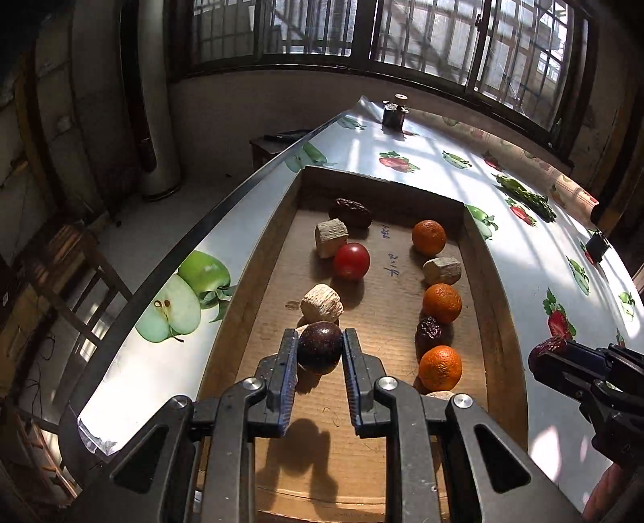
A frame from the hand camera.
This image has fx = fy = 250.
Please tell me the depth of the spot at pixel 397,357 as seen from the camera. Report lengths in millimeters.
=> 165 millimeters
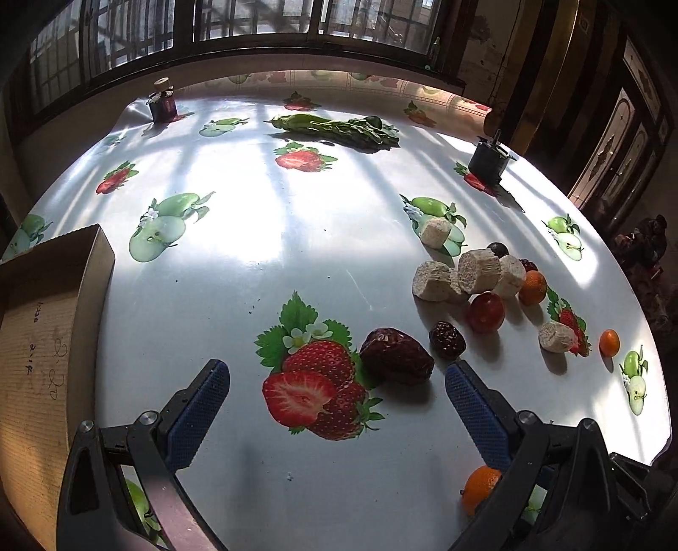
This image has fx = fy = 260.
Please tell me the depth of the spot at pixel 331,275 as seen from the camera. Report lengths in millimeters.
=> 186 millimeters
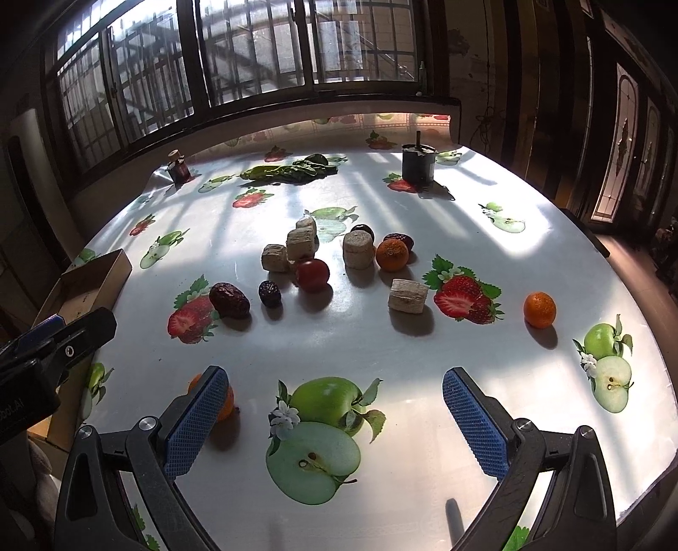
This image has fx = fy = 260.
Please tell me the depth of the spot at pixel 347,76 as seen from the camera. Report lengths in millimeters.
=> 1000 millimeters
